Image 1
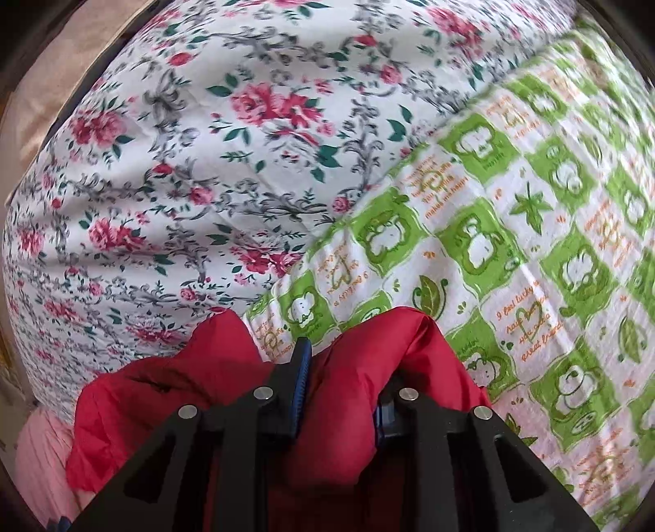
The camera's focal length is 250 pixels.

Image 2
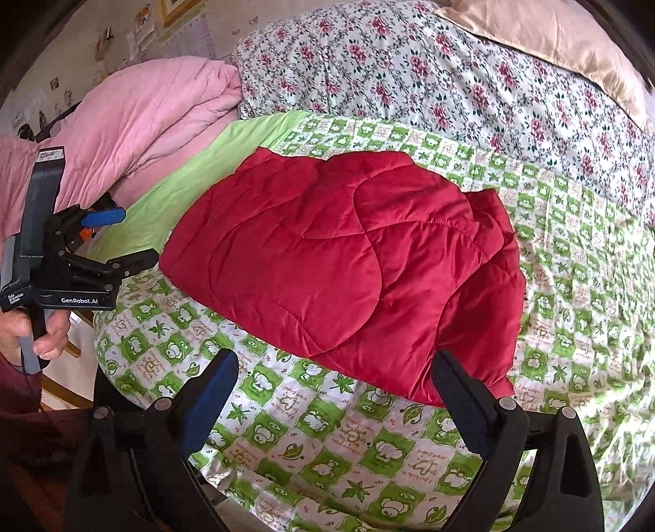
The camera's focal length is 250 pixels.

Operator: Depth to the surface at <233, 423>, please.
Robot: 241 millimetres
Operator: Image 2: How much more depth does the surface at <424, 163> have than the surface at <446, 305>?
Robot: 247 millimetres
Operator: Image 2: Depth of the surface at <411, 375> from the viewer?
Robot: 194 millimetres
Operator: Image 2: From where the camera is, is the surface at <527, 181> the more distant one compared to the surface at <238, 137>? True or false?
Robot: false
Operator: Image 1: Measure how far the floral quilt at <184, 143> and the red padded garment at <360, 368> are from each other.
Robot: 156 millimetres
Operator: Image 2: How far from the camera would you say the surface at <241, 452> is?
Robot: 217 millimetres
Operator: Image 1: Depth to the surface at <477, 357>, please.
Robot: 108 millimetres
